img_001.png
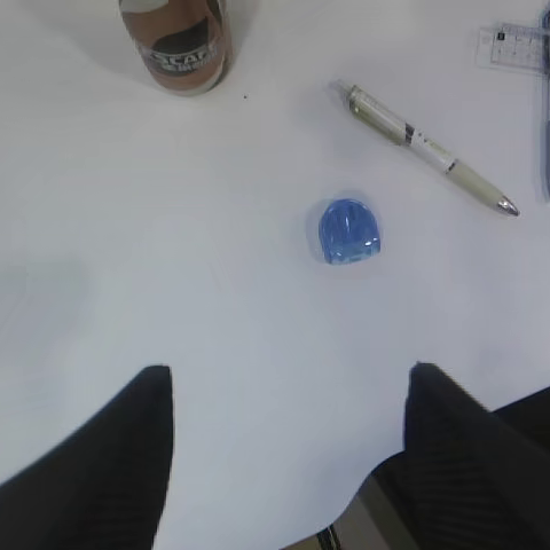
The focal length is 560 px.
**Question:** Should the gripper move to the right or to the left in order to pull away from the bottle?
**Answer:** Right.

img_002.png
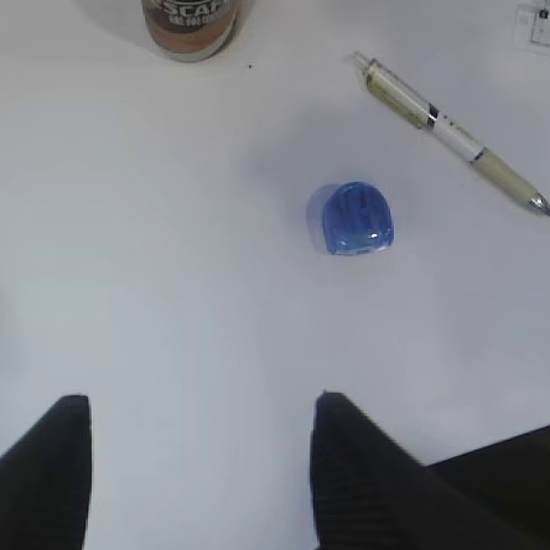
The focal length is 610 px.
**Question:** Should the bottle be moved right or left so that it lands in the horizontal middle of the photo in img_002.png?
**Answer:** Right.

